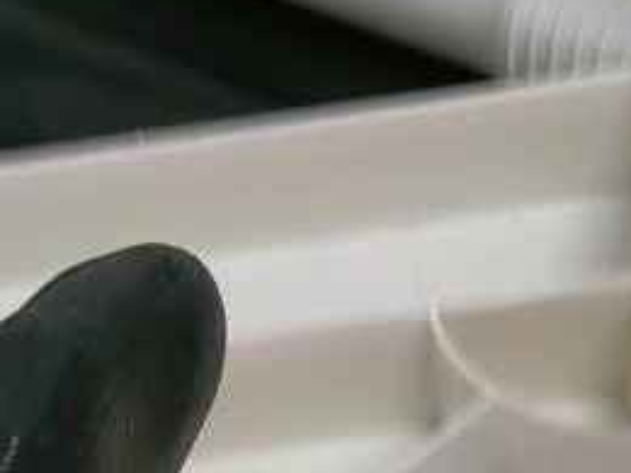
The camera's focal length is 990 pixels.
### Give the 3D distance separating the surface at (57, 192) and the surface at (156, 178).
About 0.8 in.

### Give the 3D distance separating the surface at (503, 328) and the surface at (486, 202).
About 1.7 in.

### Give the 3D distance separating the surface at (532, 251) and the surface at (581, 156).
About 0.9 in.

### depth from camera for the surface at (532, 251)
About 7.5 in.

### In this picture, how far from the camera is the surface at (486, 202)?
About 7.8 in.

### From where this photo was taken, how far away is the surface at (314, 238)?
About 7.9 in.

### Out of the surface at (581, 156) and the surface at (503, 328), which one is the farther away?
The surface at (581, 156).

